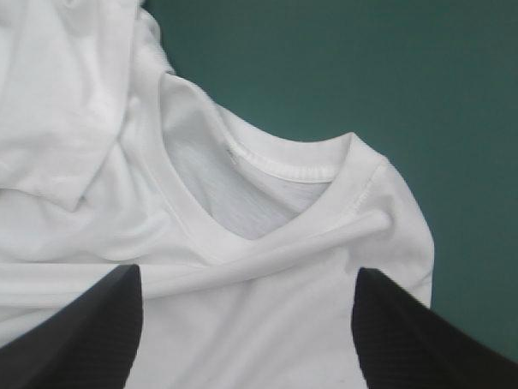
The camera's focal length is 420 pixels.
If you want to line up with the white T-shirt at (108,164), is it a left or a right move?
Left
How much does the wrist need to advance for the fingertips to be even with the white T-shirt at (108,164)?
About 18.4 centimetres
